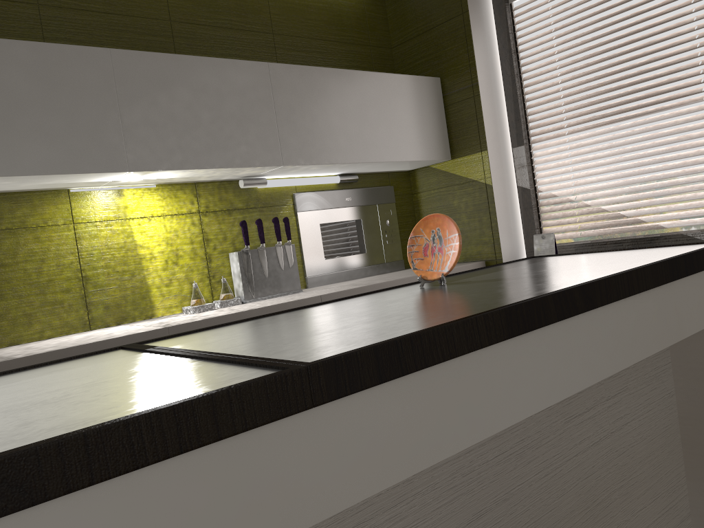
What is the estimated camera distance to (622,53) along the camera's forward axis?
266cm

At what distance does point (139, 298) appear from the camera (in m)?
2.46

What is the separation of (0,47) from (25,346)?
0.97m

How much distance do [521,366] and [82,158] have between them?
1.63 m

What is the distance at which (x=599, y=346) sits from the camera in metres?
1.20

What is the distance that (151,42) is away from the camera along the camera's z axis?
8.39 ft

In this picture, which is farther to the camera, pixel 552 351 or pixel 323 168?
pixel 323 168

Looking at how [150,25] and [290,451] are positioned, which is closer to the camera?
[290,451]

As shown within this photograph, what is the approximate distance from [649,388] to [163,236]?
1877mm

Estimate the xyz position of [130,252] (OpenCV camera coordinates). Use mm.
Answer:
(-889, -45, 2445)

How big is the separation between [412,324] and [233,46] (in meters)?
2.20

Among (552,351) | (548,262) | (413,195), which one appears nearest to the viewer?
(552,351)

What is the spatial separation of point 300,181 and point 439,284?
1.44m

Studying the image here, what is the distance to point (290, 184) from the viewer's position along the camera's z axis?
2914mm

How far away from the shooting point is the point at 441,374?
913mm

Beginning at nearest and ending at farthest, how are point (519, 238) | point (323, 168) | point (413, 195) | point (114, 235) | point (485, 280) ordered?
point (485, 280) → point (114, 235) → point (323, 168) → point (519, 238) → point (413, 195)

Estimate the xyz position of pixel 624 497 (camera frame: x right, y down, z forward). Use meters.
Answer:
(0.72, 0.62, 1.62)

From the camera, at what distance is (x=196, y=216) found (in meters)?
2.63

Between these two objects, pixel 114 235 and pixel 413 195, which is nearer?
pixel 114 235

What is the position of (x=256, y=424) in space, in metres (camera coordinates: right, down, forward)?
(-0.11, 0.19, 0.71)

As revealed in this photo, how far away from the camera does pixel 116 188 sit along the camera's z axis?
7.93ft

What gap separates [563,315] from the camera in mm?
1119

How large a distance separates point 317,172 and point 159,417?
7.72ft
